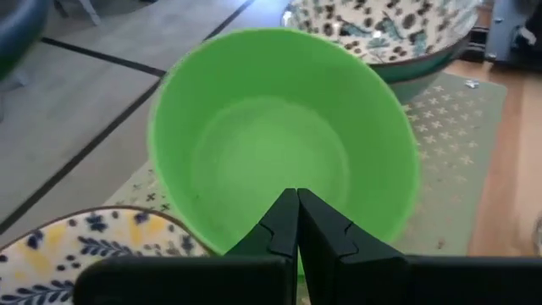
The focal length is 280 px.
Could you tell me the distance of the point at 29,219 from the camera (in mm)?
1335

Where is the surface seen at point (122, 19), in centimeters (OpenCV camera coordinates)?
(-145.2, -131.5, 262.0)

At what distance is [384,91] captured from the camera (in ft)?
0.475

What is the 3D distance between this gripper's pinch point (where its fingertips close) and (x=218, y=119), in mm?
72

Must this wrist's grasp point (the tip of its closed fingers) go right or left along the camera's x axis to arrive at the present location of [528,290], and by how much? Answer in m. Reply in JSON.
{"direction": "right", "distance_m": 0.024}

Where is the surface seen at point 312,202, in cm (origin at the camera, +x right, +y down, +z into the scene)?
(1.3, 1.6, 9.0)

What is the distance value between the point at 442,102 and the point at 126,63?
93.91 inches

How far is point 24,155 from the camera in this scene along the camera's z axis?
1.619 m

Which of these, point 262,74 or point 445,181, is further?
point 445,181

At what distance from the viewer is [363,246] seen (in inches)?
2.45

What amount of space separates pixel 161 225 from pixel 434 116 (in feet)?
0.641

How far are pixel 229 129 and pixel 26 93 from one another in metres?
2.664

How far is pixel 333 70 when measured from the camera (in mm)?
153

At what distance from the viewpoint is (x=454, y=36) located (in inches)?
6.51

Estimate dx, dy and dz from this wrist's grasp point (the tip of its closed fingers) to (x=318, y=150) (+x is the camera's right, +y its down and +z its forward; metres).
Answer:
(0.016, -0.022, 0.051)

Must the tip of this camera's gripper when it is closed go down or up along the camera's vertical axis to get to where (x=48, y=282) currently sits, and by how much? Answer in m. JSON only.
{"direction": "down", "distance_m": 0.035}

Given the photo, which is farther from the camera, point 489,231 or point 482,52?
point 482,52

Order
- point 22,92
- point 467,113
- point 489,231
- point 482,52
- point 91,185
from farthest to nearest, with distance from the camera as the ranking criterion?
point 22,92 → point 91,185 → point 482,52 → point 489,231 → point 467,113

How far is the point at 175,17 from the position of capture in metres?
2.492

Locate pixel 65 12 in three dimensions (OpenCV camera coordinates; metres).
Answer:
(-2.224, -1.536, 2.912)

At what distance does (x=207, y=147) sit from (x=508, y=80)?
457 millimetres

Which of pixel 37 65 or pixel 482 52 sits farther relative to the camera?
pixel 37 65

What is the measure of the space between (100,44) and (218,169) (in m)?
2.828

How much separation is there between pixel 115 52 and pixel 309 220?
2.670 meters

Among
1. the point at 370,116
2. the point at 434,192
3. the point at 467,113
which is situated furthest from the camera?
the point at 434,192

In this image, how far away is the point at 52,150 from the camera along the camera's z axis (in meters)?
1.617

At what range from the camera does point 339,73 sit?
15.3 centimetres
